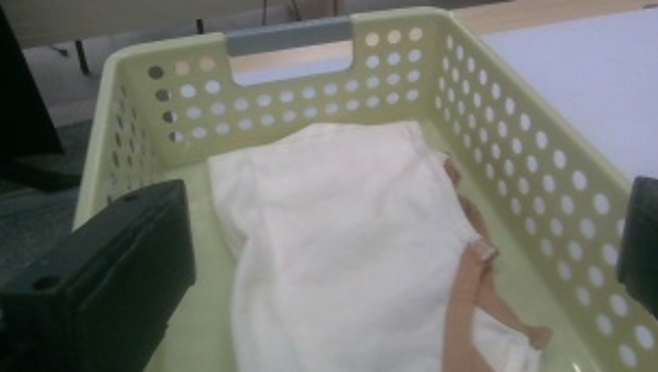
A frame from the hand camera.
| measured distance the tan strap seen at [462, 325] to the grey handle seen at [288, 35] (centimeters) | 19 |
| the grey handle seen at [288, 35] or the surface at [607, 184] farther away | grey handle seen at [288, 35] |
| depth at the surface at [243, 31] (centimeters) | 28 |
